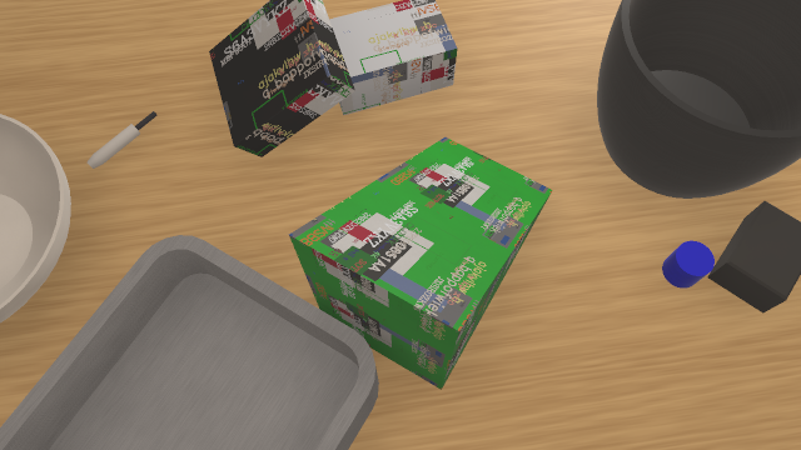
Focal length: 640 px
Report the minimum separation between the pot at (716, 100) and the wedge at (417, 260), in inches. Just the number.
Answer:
1.8
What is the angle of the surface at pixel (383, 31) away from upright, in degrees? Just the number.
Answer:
90
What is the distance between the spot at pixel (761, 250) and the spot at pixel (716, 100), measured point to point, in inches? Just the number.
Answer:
5.1
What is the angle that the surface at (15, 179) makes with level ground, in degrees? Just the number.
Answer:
28
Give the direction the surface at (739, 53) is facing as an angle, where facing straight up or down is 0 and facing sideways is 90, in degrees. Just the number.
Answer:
75
